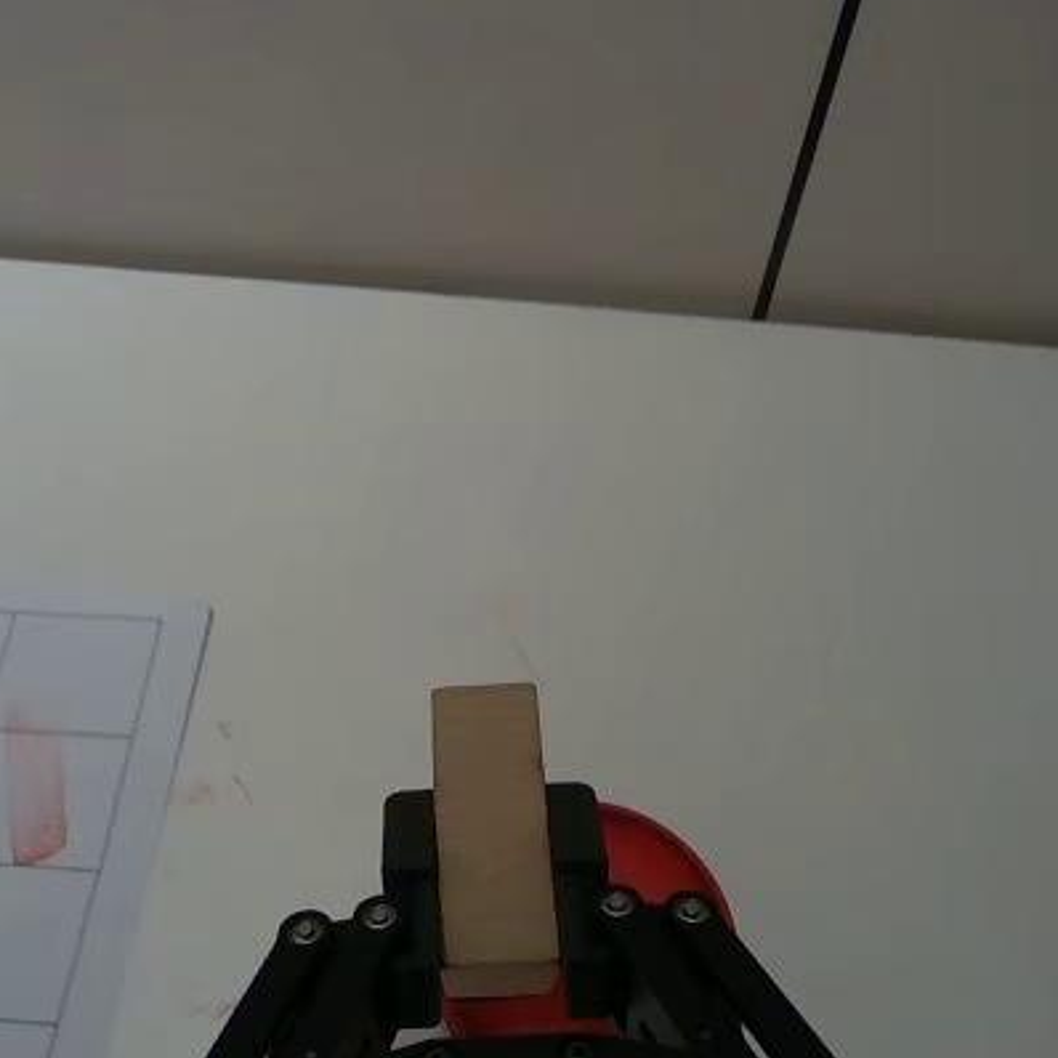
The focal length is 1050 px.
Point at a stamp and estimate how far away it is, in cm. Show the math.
Position in the image: (493, 833)
Opposite edges: (486, 687), (502, 998)
Span in pixels = √((502 − 486)² + (998 − 687)²) = 311 px
Real span ≈ 4.6 cm
Distance = focal length × real span ÷ span in pixels = 1050 × 4.6 ÷ 311 = 15.5 cm
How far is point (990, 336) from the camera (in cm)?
37.4
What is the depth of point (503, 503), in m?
0.325
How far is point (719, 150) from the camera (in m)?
0.333
